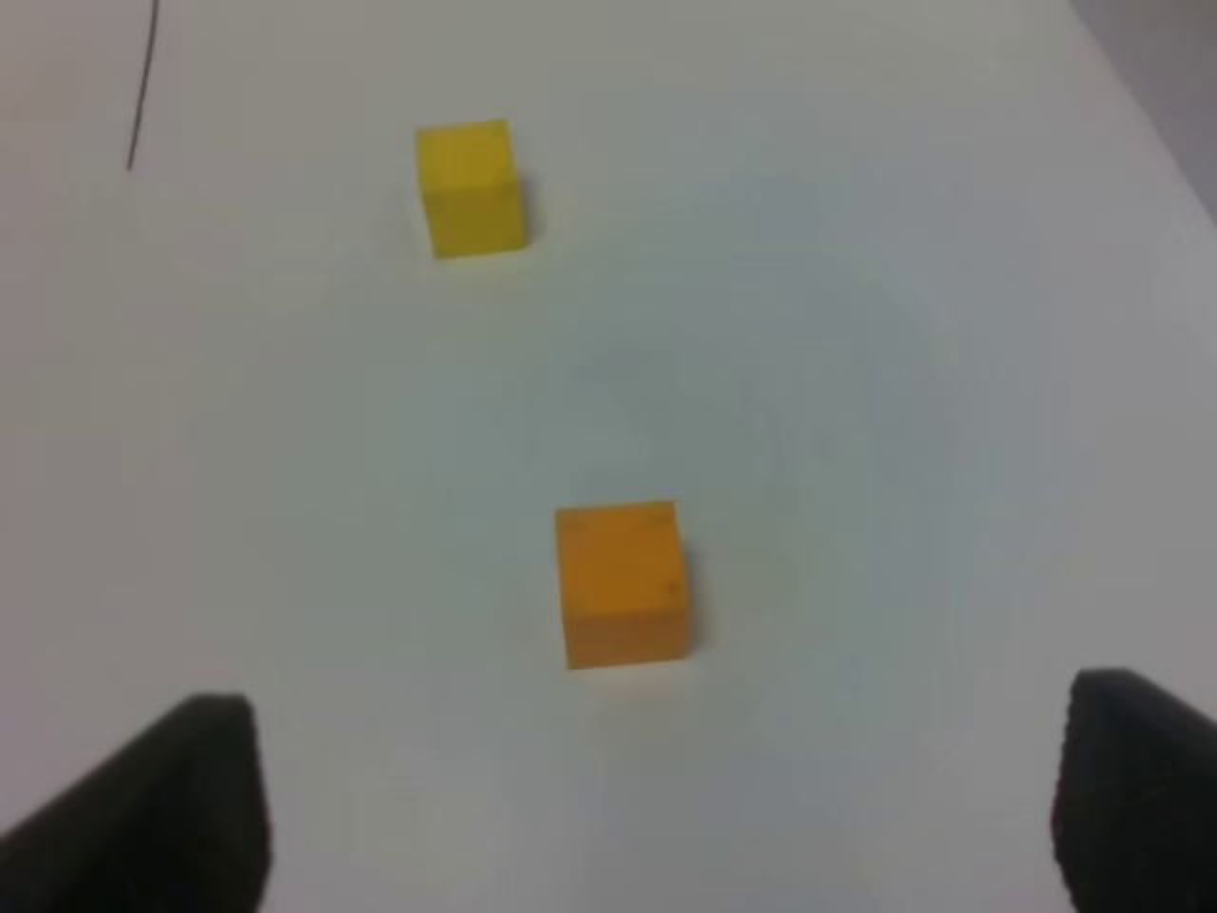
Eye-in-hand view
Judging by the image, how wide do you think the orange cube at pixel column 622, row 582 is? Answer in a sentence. The orange cube at pixel column 622, row 582 has a width of 1.6 inches.
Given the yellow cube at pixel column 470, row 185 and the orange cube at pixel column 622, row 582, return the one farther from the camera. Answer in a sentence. Comparing the orange cube at pixel column 622, row 582 and the yellow cube at pixel column 470, row 185, the more distant object is the yellow cube.
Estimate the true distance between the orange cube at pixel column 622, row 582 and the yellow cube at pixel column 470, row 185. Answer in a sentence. Measured point to point, the orange cube at pixel column 622, row 582 and the yellow cube at pixel column 470, row 185 are 7.6 inches apart.
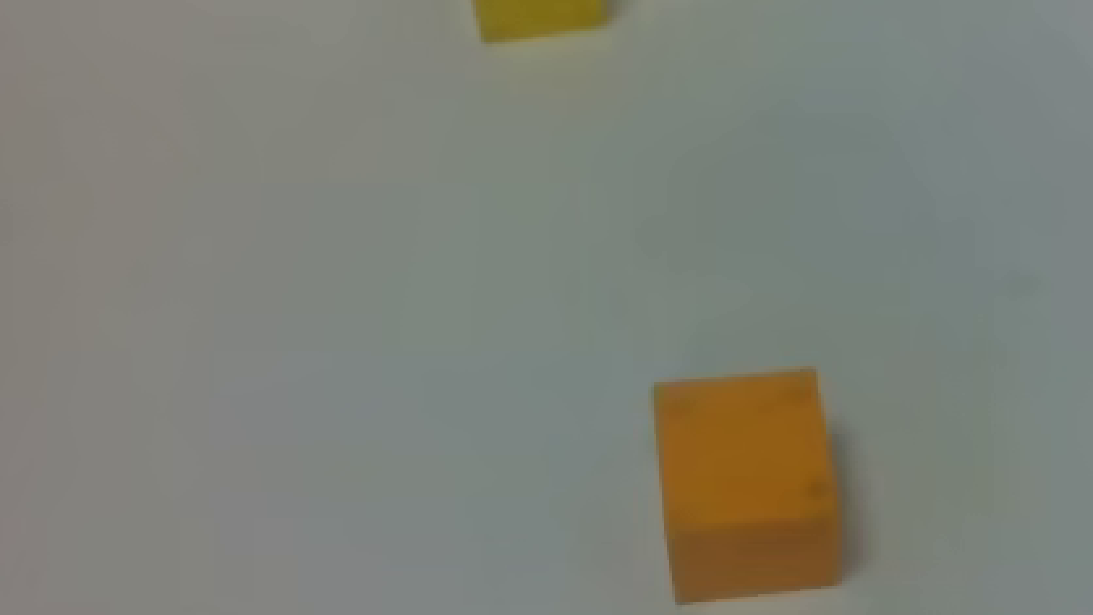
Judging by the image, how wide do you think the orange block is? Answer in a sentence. The orange block has a width of 1.6 inches.
